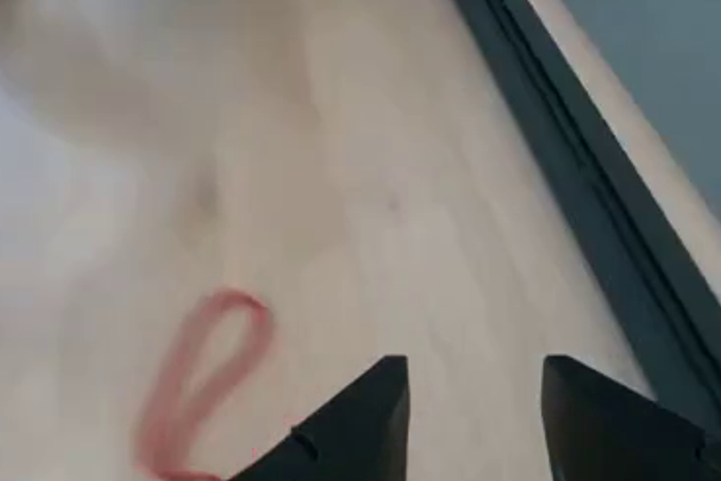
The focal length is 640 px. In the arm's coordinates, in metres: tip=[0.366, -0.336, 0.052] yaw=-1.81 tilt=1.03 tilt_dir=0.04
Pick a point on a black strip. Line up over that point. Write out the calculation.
Black strip: at (706, 376)
Spot straight below the gripper: (555, 478)
Offset right in the image ≈ 0.039 m
Offset up in the image ≈ 0.017 m
Image right, in the arm's axes = (cos(yaw), sin(yaw)) = (cos(-1.81), sin(-1.81)) = (-0.237, -0.972)
Image up, in the arm's axes = (-sin(yaw), cos(yaw)) = (0.972, -0.237)
Move = offset right · image right + offset up · image up = 0.039 · (-0.237, -0.972) + 0.017 · (0.972, -0.237) = (0.007, -0.042) m
Target = tip + move = (0.366, -0.336) + (0.007, -0.042) = (0.373, -0.378) m
Length of the move = √(0.007² + (-0.042)²) = 0.043 m
Already lined up (within 0.02 m)? 0.043 ≥ 0.02, so no
